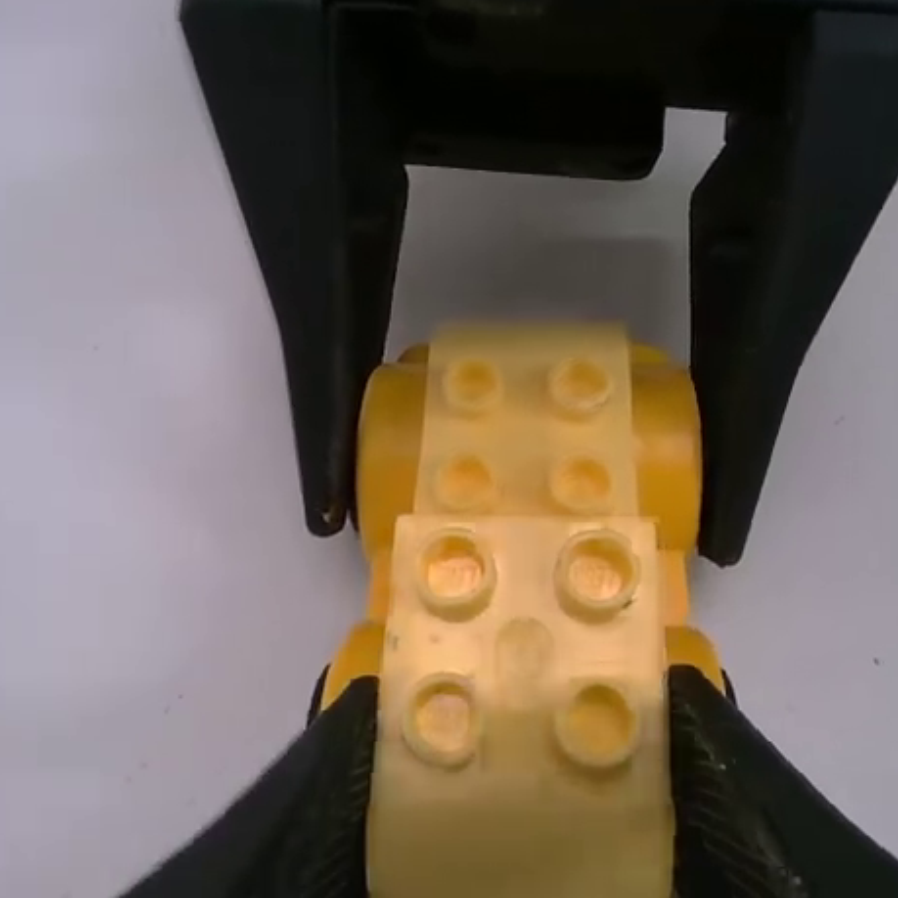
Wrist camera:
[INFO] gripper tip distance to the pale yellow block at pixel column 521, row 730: 1.3 centimeters.
